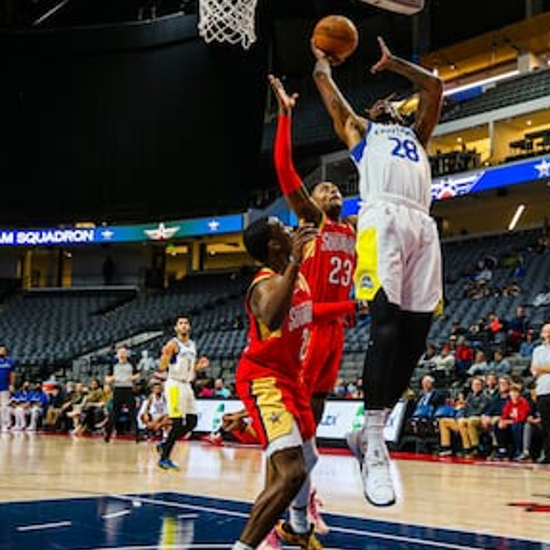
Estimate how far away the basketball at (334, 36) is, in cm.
439.8
